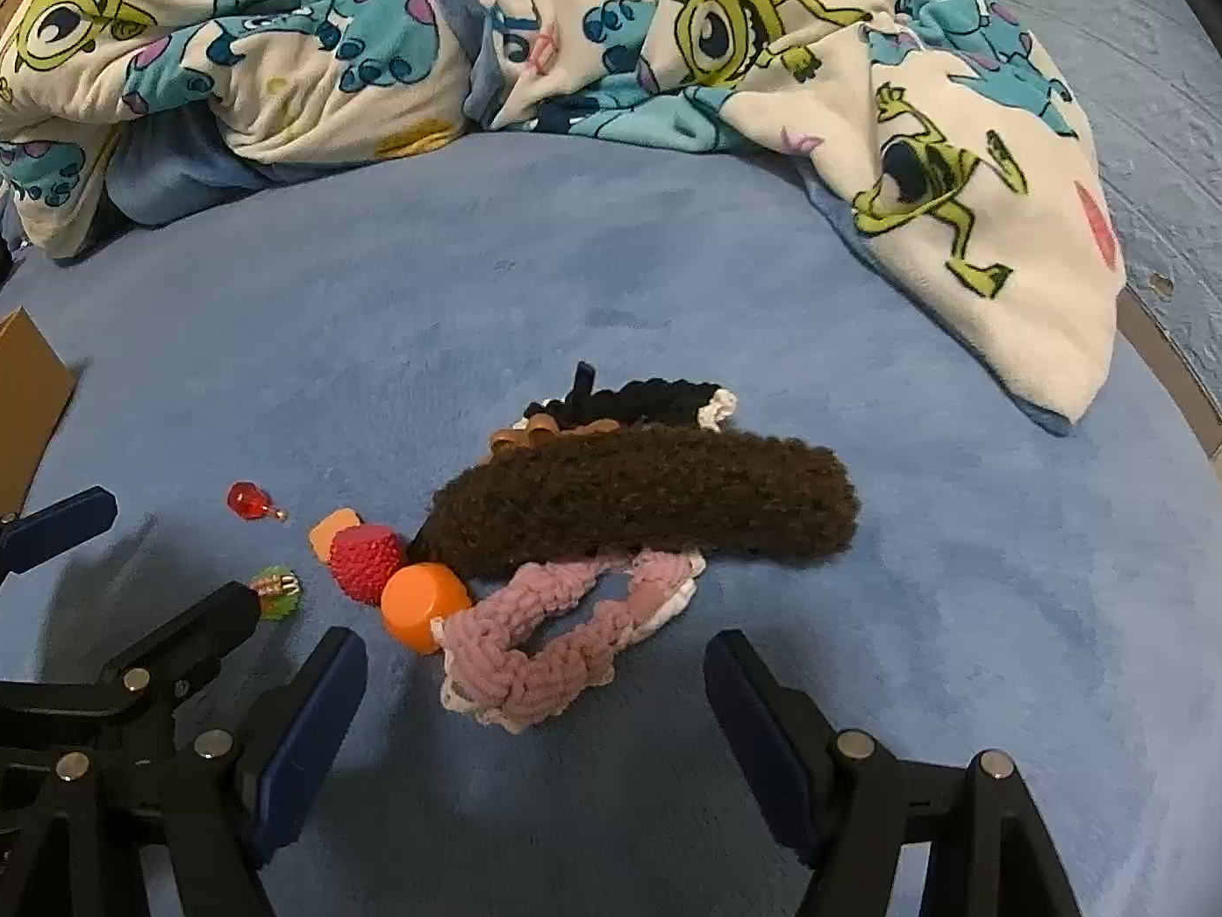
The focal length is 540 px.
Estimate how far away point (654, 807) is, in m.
0.117
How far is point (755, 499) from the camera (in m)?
0.128
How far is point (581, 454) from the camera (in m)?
0.139
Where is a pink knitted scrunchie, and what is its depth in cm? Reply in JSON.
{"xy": [544, 653], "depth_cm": 12.7}
